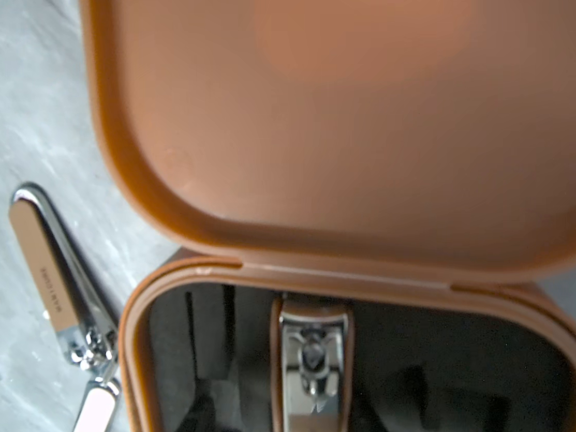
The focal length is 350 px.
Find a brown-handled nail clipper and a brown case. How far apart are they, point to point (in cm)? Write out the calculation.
Brown-handled nail clipper: pixel (311, 330), depth ~ 7.8 cm
Brown case: pixel (283, 144), depth ~ 7.5 cm
Offset across the image ~ 3.9 cm
Depth offset = 7.8 - 7.5 = 0.3 cm
Distance = sqrt(offset across the image**2 + depth offset**2) = sqrt(3.9**2 + 0.3**2) = 3.9 cm
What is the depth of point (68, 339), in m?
0.112
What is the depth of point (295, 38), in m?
0.069
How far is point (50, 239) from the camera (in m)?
0.105
